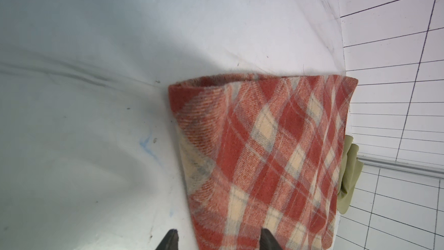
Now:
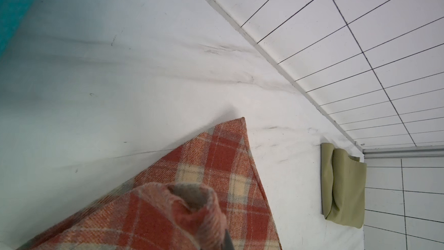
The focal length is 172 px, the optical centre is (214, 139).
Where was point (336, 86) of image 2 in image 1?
[373, 88]
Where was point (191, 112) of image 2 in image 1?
[304, 56]
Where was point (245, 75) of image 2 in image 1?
[332, 44]
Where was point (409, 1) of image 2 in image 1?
out of view
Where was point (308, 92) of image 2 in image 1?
hidden
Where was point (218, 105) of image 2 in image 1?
[316, 61]
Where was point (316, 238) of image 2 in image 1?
hidden
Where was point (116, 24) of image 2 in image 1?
out of view
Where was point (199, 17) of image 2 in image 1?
out of view
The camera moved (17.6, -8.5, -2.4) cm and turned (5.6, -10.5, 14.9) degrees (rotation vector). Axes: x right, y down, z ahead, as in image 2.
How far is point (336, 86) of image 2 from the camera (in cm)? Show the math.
Match in image 1: (373, 88)
Lens distortion: small
Without the rotation = (373, 88) rotated by (-5.6, 10.5, -14.9) degrees = (414, 48)
Shift in x = 414 − 336 = 78 px
Pixels from centre = 414 − 214 = 200 px
Depth = (focal length × move right − pixels from centre × move ahead) / shift = (172 × 17.6 − 200 × (-2.4)) / 78 = (3027.2 − (-480)) / 78 = 3507.2 / 78 = 45.0 cm
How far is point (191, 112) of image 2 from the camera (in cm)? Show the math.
Match in image 1: (304, 56)
Lens distortion: small, but non-square pixels can throw off triangulation
Depth by eye ≈ 25.6 cm
